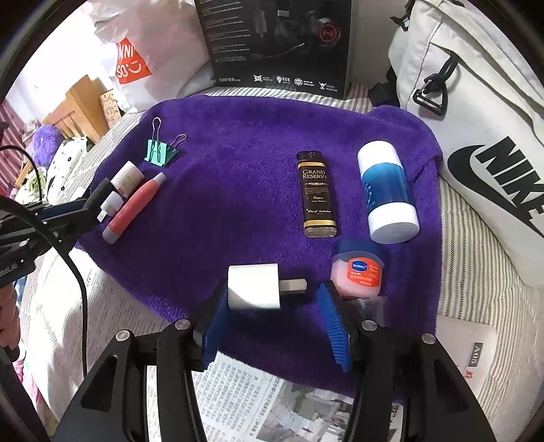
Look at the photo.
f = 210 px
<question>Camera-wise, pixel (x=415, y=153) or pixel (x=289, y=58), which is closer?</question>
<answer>pixel (x=415, y=153)</answer>
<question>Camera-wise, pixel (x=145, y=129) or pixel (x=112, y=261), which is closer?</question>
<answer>pixel (x=112, y=261)</answer>
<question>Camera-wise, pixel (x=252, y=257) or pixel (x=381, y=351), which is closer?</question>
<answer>pixel (x=381, y=351)</answer>
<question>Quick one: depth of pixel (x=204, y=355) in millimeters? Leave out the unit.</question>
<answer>63</answer>
